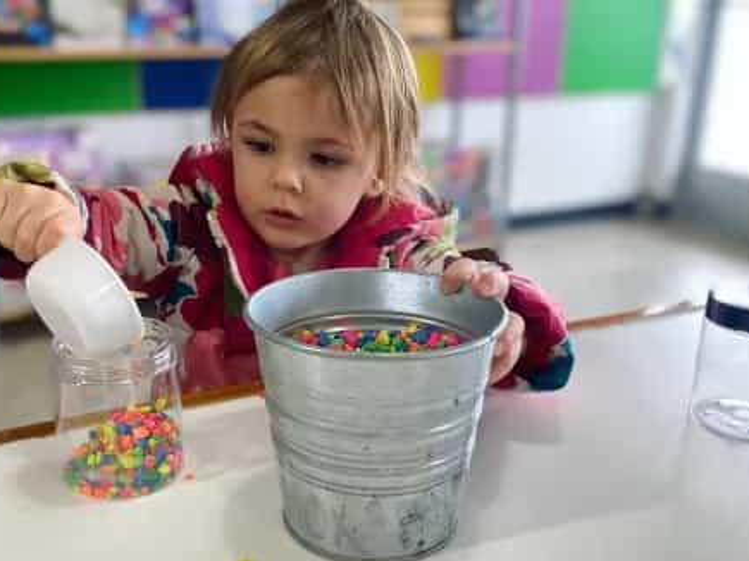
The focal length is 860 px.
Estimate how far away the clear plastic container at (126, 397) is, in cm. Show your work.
Opposite edges: (146, 318), (145, 495)
Real span ~ 13.1 cm
Span in pixels = sqrt((146 - 145)**2 + (495 - 318)**2) = 177 px
Distance = focal length * real span / span in pixels = 860 * 13.1 / 177 = 63.6 cm
